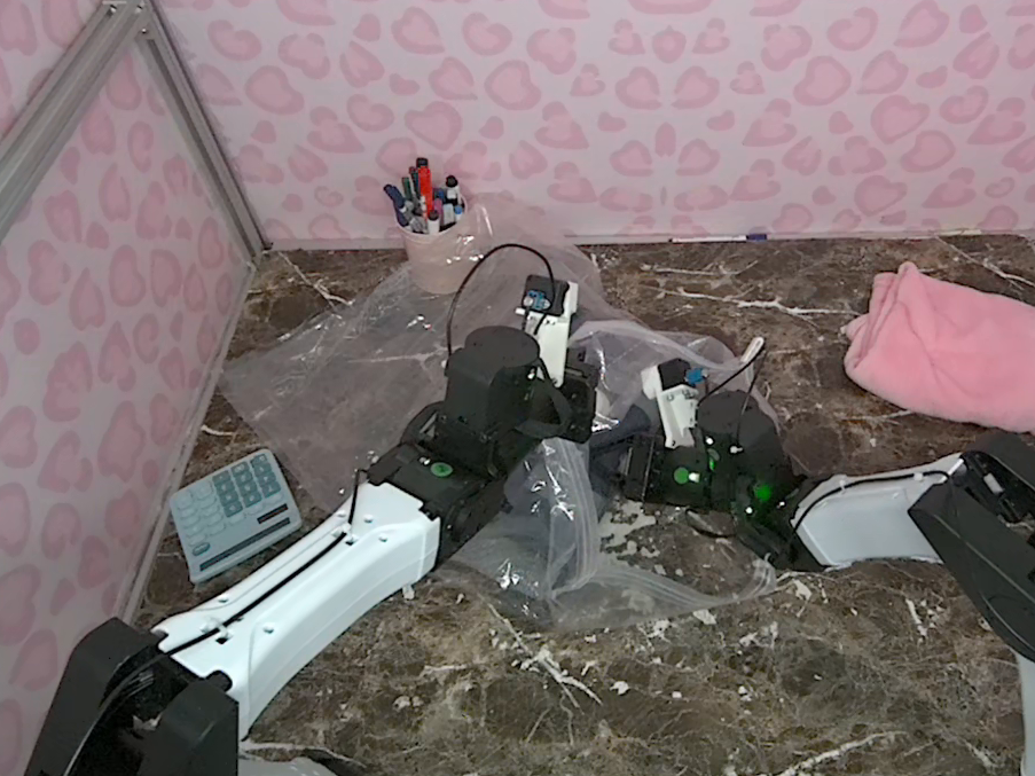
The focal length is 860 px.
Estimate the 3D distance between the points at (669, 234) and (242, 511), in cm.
67.2
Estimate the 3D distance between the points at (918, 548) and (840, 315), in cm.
57.7
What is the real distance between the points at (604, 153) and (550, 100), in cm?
10.8
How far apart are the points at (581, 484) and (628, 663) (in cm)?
20.7
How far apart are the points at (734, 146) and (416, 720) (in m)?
0.779
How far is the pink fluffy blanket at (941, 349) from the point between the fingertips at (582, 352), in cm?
48.7
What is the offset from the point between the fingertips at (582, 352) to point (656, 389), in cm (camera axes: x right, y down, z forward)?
7.3, 3.9, 3.8
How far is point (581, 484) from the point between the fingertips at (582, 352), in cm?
12.9
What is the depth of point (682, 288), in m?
1.185
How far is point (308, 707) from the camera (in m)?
0.836
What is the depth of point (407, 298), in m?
1.076
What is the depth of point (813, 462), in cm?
101.0
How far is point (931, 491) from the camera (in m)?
0.566
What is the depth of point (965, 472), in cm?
58.8
